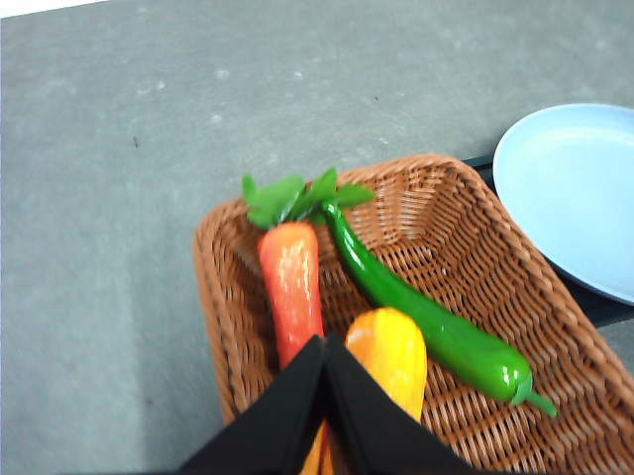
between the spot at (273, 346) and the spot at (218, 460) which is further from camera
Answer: It would be the spot at (273, 346).
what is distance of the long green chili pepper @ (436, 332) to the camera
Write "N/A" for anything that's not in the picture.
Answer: It's roughly 26.6 centimetres from the lens.
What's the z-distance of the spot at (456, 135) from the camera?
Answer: Maybe 42.4 centimetres.
